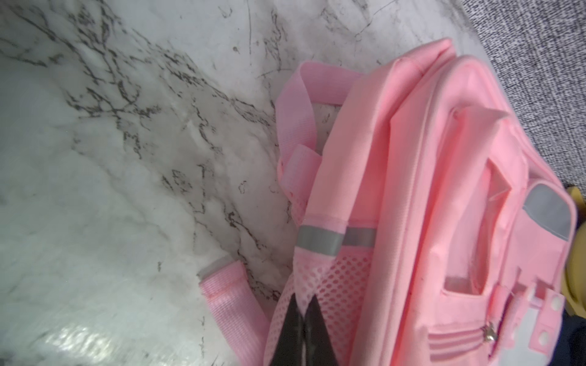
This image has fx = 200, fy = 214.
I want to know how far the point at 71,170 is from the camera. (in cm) 9.6 cm
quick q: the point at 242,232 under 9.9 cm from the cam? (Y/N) N
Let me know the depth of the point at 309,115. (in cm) 13.2 cm
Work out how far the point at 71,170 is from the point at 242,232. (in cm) 8.7 cm
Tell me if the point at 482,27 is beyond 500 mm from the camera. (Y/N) N
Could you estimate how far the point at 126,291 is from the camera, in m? 0.104 m
